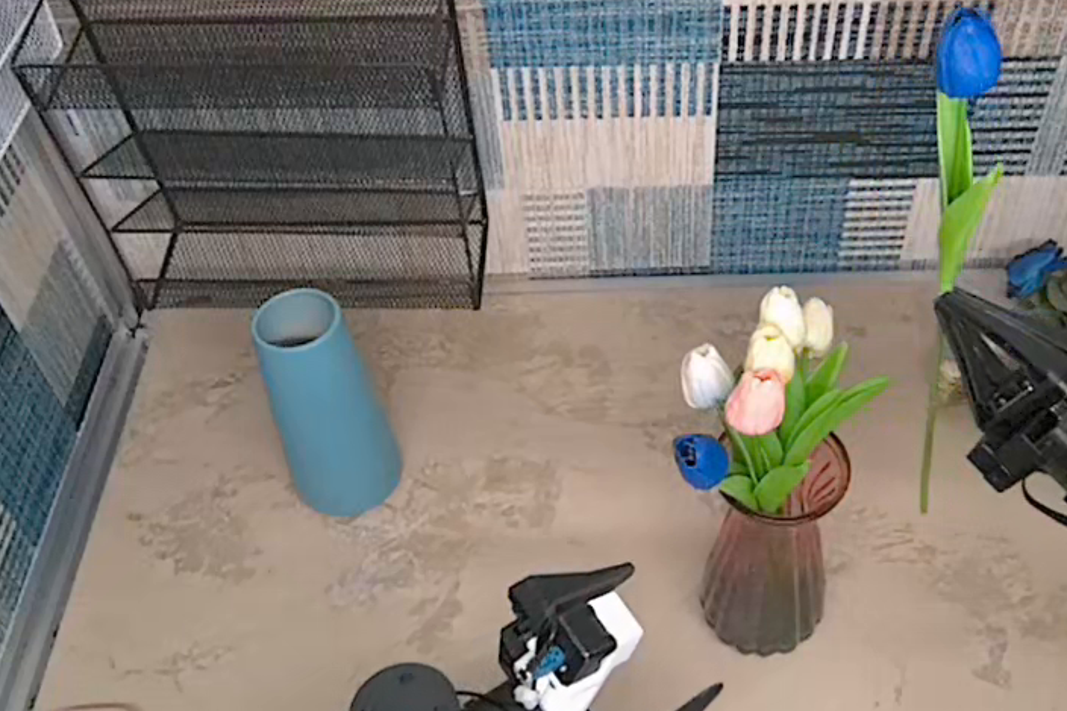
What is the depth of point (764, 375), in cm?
73.4
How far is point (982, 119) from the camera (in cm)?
115.2
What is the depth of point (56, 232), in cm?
114.1
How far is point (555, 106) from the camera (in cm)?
112.0
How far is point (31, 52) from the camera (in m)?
0.88
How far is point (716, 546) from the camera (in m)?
0.95
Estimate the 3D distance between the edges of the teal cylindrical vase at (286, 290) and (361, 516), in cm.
23.2
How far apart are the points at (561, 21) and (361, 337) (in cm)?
38.5
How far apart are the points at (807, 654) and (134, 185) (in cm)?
80.1
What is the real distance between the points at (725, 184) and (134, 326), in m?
0.65
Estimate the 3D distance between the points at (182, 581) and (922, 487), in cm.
65.2
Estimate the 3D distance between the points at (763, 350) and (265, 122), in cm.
62.4
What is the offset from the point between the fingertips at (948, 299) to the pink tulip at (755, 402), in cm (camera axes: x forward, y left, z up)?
6.4, 10.5, -6.0
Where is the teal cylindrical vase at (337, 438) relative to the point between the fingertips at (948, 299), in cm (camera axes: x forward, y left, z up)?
30.5, 43.4, -9.3
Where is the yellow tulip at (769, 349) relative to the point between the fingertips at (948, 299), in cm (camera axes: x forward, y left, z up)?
7.8, 9.5, -2.6
